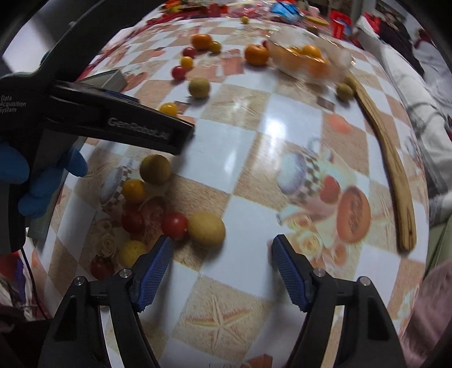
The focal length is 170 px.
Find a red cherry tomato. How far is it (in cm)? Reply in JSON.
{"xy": [175, 224], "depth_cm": 11.9}
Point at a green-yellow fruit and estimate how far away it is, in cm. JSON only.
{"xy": [206, 228], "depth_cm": 11.3}
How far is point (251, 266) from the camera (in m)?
0.119
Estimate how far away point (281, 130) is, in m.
0.154
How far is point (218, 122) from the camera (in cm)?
16.4
